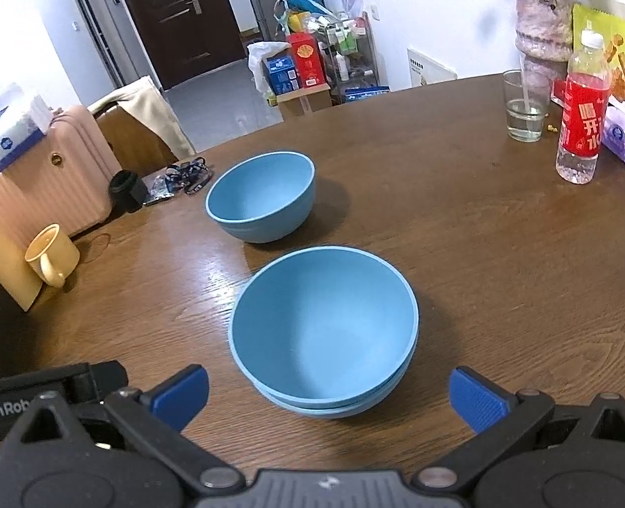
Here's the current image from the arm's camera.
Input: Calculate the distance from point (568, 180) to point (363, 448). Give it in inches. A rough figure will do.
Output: 18
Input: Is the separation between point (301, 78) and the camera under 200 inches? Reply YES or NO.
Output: YES
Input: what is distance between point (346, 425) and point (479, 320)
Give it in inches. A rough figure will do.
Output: 7
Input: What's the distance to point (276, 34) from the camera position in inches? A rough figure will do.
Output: 103
